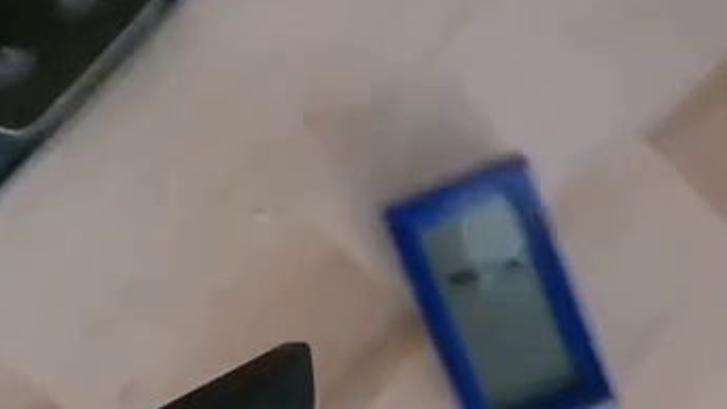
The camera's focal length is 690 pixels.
- range to point (543, 47): 165 millimeters
- point (181, 183) depth from viewpoint: 166 millimeters
- depth at point (590, 384): 149 millimeters
- point (543, 47)–point (181, 183) distance: 91 millimeters
- point (187, 242) camera distance: 166 millimeters
- point (433, 196) range from camera: 149 millimeters
- d(point (590, 384), point (149, 407)): 101 millimeters
